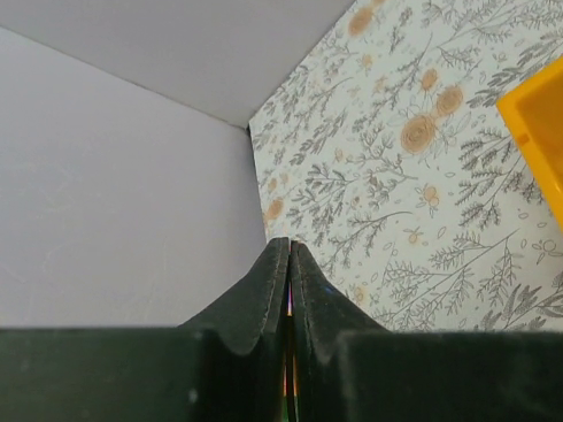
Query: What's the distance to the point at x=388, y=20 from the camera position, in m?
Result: 0.504 meters
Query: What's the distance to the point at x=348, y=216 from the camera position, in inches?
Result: 18.7 inches
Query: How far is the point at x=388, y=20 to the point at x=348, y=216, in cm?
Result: 23.2 centimeters
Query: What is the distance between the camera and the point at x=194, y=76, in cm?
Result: 62.8 centimeters
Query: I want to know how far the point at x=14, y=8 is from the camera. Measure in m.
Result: 0.515 meters
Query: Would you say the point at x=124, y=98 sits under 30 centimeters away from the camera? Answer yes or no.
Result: no
